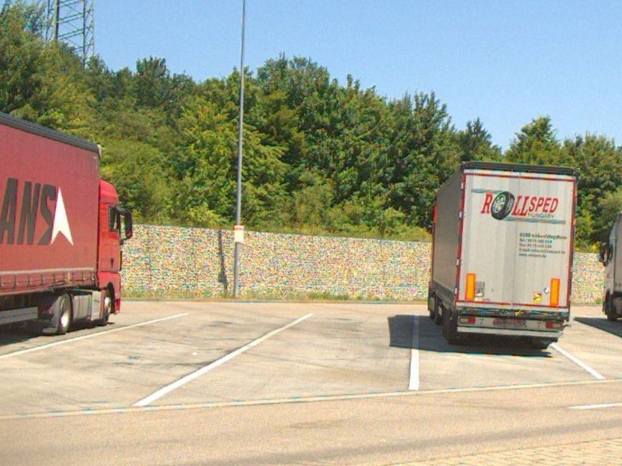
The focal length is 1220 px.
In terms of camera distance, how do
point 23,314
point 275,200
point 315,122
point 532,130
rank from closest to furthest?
point 23,314
point 275,200
point 315,122
point 532,130

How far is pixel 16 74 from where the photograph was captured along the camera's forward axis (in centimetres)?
4673

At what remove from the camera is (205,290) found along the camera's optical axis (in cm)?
4806

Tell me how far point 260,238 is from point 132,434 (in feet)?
124

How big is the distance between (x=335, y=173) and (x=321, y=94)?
4029 millimetres

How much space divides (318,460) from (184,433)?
8.13 feet

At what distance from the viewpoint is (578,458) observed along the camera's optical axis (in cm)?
993

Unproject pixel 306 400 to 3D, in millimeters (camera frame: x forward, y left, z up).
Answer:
(16855, 62, -2212)

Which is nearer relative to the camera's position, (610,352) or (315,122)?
(610,352)

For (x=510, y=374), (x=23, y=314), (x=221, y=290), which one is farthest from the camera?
(x=221, y=290)

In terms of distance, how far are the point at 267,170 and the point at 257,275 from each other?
221 inches

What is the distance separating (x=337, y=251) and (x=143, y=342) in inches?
1084

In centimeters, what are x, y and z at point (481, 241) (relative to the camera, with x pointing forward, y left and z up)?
(2639, -371, -17)

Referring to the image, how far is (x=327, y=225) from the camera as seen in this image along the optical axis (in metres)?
55.9

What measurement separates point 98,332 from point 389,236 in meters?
30.6

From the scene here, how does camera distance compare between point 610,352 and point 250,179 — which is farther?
point 250,179

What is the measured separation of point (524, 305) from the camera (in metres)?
26.4

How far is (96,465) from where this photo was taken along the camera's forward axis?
400 inches

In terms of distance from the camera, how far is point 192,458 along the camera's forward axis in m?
10.6

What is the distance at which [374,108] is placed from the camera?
59.3 m

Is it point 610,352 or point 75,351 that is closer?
point 75,351

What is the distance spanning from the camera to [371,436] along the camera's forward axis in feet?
41.1

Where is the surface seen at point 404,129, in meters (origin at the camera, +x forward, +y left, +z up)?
(60.90, -4.68, 4.92)
